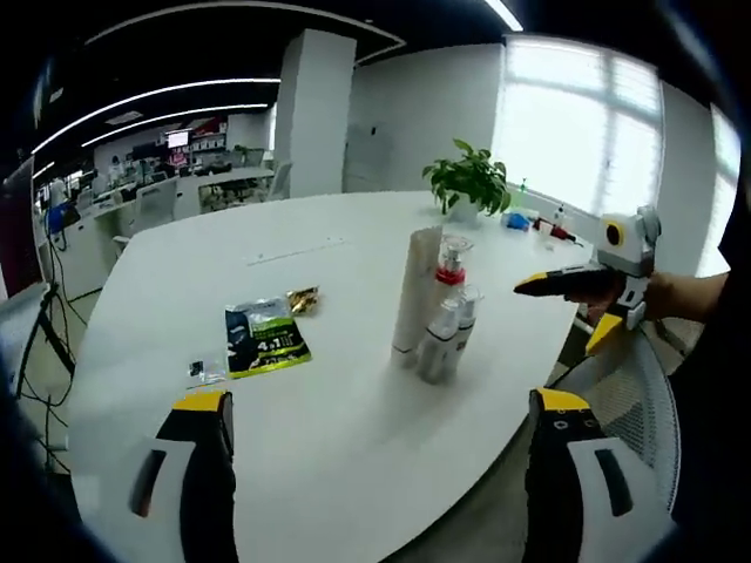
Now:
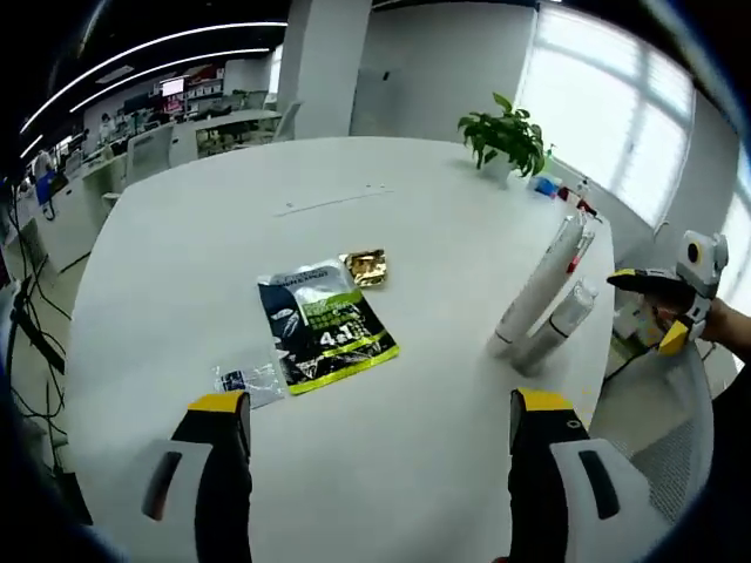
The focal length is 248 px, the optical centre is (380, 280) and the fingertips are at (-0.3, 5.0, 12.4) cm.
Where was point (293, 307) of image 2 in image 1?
[245, 325]
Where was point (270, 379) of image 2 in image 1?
[220, 369]
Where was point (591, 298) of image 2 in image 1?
[465, 303]
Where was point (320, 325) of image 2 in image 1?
[261, 337]
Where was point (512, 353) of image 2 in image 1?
[414, 360]
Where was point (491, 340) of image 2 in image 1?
[392, 351]
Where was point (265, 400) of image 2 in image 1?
[213, 381]
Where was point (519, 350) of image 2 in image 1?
[417, 358]
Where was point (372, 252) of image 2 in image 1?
[308, 290]
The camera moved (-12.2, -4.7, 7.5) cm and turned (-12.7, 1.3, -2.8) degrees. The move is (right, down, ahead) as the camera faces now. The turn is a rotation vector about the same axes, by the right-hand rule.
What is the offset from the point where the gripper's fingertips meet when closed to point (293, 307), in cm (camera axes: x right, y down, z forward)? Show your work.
Match in image 1: (245, 325)
Lens distortion: too large to triangulate
Depth by eye ~ 27.0 cm
Right of the camera ~ -9.9 cm
Down from the camera ~ 3.0 cm
Offset = (right, down, depth) - fingertips = (-9.9, 3.0, 27.0) - (-0.3, 5.0, 12.4) = (-9.6, -2.0, 14.6) cm
If I closed now, would that point be between the fingertips? no
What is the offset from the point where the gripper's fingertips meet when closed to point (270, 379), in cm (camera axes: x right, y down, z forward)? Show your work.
Match in image 1: (220, 369)
Lens distortion: too large to triangulate
Depth by eye ~ 20.6 cm
Right of the camera ~ -10.5 cm
Down from the camera ~ 9.4 cm
Offset = (right, down, depth) - fingertips = (-10.5, 9.4, 20.6) - (-0.3, 5.0, 12.4) = (-10.2, 4.4, 8.2) cm
If I closed now, would that point be between the fingertips? no
